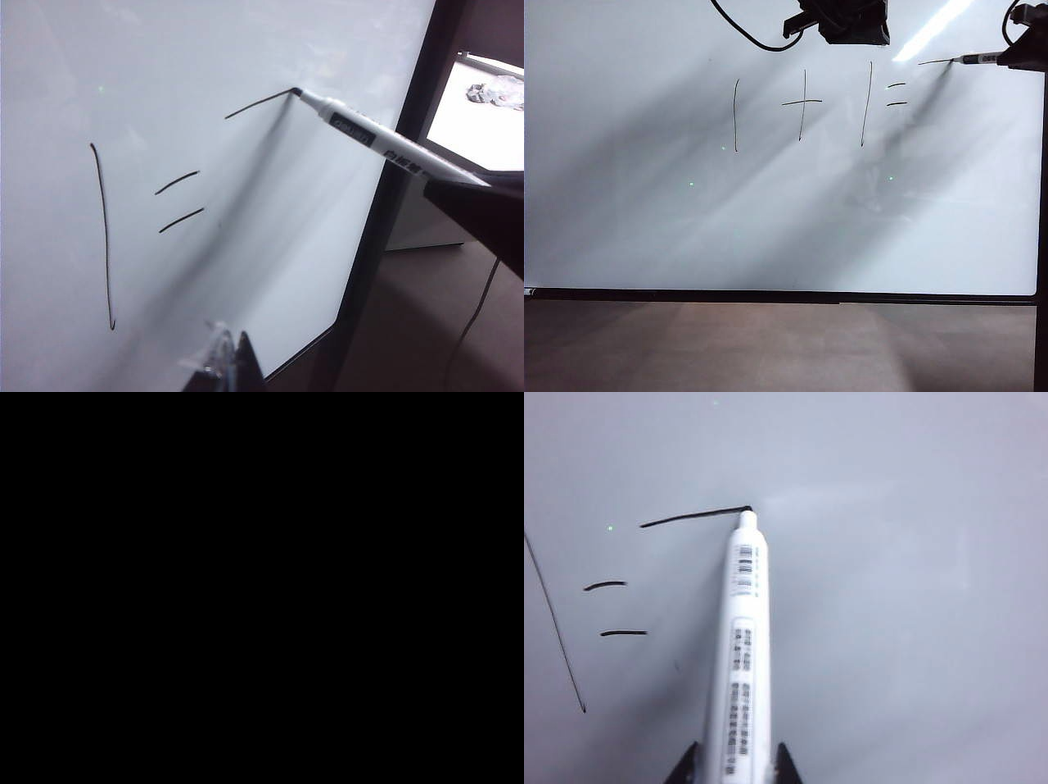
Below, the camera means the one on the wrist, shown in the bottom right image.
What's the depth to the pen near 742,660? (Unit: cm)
It's 10.8cm away.
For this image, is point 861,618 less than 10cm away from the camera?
no
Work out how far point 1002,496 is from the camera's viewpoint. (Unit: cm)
The depth is 14.6cm.
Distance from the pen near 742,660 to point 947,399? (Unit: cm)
They're about 10.2cm apart.
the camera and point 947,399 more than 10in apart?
no
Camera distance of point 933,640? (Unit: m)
The depth is 0.179m.
